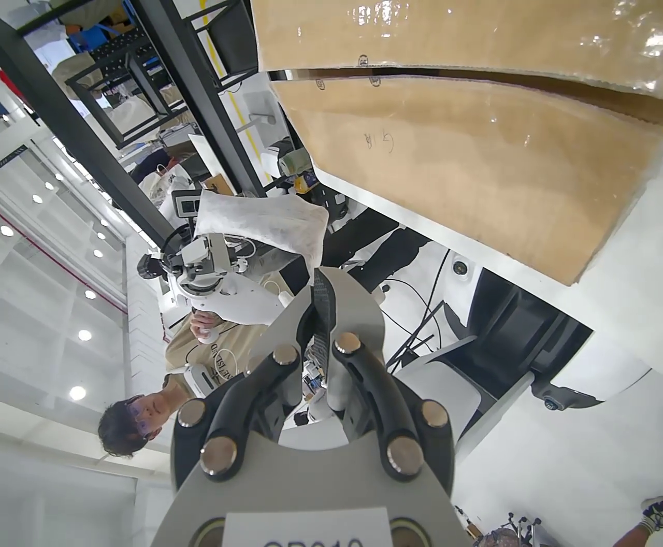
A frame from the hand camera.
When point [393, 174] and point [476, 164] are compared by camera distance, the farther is point [393, 174].
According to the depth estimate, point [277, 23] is 202 mm from the camera.
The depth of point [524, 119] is 112 mm.
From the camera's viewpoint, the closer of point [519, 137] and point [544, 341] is point [519, 137].
